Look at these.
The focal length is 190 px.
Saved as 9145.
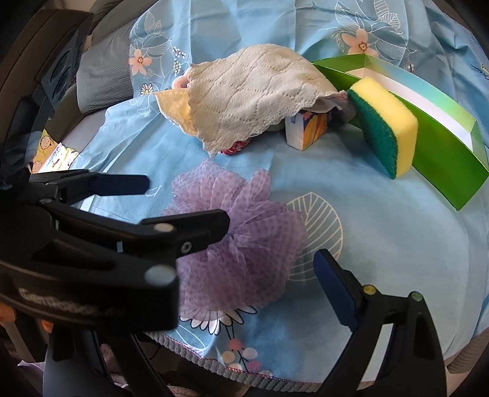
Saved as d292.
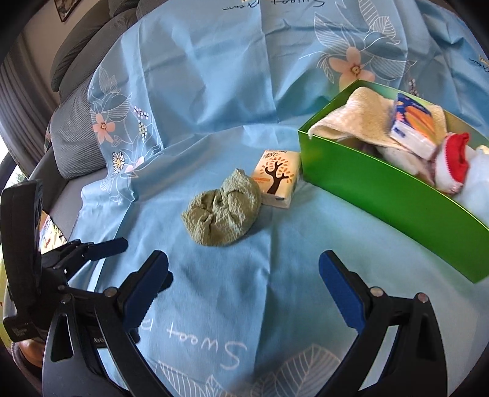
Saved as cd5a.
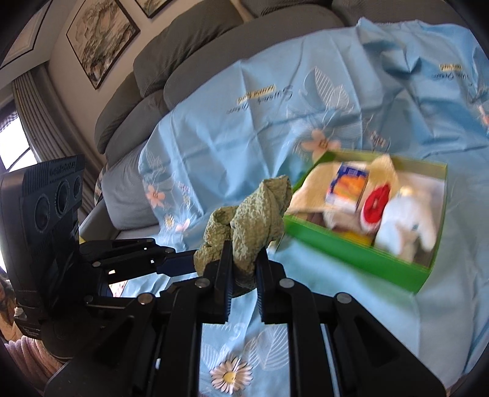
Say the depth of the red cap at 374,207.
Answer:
20.4 cm
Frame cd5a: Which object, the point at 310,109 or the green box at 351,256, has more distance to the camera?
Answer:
The point at 310,109
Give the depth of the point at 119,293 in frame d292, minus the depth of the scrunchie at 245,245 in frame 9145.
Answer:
-5.2 cm
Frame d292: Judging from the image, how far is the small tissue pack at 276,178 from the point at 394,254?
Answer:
15.0 cm
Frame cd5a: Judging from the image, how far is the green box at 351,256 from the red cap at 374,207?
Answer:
7.4 cm
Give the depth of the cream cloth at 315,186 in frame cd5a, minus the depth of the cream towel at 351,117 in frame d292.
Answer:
15.8 cm
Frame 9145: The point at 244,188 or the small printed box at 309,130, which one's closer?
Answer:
The point at 244,188
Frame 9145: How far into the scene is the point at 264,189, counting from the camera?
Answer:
12.7 cm
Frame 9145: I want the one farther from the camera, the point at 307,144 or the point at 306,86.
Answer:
The point at 307,144
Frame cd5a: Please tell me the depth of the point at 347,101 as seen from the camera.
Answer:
29.6 cm
